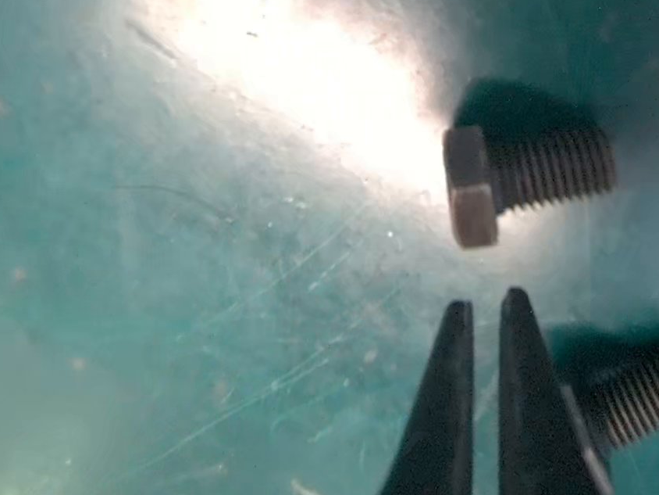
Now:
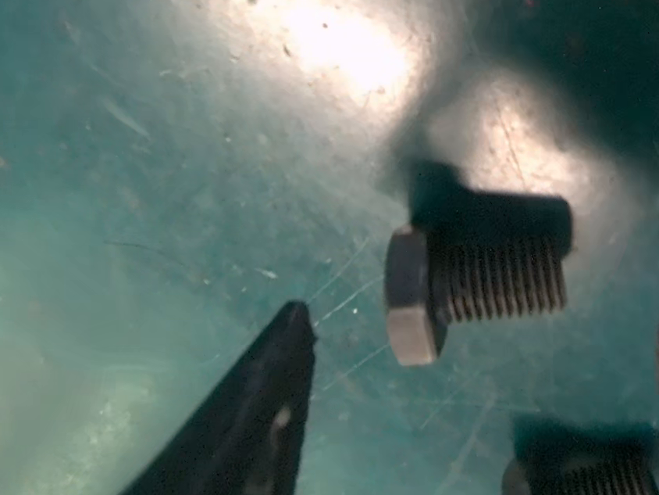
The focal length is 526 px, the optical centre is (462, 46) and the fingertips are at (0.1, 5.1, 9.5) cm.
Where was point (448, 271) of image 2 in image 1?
[499, 165]
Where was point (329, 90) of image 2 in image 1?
out of view
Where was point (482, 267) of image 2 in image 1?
[538, 153]
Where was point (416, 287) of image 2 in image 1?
[480, 169]
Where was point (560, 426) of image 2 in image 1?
[594, 333]
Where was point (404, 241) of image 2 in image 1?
[459, 134]
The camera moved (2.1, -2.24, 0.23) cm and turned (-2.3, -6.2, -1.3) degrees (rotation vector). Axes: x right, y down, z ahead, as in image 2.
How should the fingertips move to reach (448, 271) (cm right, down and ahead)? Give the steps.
Same point in image 1: (499, 165)
Lens distortion: small
Corrected for the turn = (499, 165) rotated by (2.3, 6.2, 1.3) degrees = (554, 146)
Parallax in y = 146 - 271 = -125 px
Pixels from centre = 146 - 46 = 100 px
Depth = (focal length * move down - pixels from centre * move ahead) / parallax = (526 * (-2.24) - 100 * 0.23) / (-125) = (-1178.24 - 23) / (-125) = -1201.24 / (-125) = 9.6 cm
Right of the camera ~ -0.2 cm
Down from the camera ~ 3.8 cm
Offset = (right, down, depth) - fingertips = (-0.2, 3.8, 9.6) - (0.1, 5.1, 9.5) = (-0.3, -1.3, 0.1) cm
Between the fingers? maybe
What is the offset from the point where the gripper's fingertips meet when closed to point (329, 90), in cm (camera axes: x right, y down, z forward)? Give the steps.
Same point in image 1: out of view, so can't triangulate
Estimated depth ~ 10.5 cm
Right of the camera = (x - centre x) * depth / focal length = (329 - 462) * 10.5 / 526 = -2.7 cm
Down from the camera = (y - centre y) * depth / focal length = (90 - 46) * 10.5 / 526 = 0.9 cm
Offset = (right, down, depth) - fingertips = (-2.7, 0.9, 10.5) - (0.1, 5.1, 9.5) = (-2.8, -4.2, 1.0) cm
Between the fingers? no
